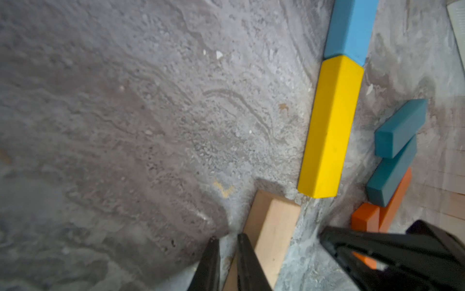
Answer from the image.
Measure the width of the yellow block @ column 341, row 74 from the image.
approx. 3.0 centimetres
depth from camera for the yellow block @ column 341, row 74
approx. 10.4 centimetres
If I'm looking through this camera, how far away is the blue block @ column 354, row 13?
approx. 10.1 centimetres
